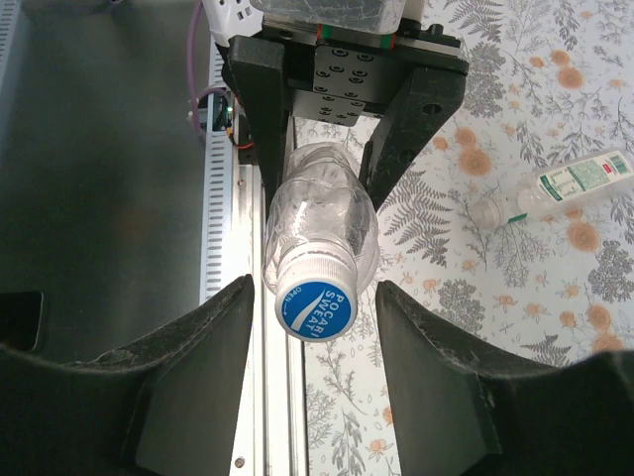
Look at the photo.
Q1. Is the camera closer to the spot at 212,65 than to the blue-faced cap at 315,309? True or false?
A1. False.

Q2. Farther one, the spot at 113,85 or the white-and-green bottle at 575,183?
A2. The spot at 113,85.

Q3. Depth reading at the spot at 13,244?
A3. 53.3 cm.

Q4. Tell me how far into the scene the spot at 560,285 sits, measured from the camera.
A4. 49.8 cm.

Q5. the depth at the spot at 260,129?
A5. 18.3 cm.

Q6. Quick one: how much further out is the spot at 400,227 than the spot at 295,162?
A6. 31.8 cm.

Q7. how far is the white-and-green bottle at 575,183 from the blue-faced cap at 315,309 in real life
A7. 47.5 cm.

